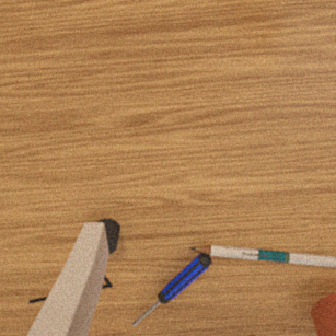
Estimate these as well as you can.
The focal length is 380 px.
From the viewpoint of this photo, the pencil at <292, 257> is 268 mm away.
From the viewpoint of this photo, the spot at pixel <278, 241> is 267 mm away.
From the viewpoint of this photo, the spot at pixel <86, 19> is 179 mm away.
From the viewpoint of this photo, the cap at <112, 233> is 252 mm away.
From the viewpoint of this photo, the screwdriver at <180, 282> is 285 mm away.
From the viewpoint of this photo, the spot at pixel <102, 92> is 202 mm away.
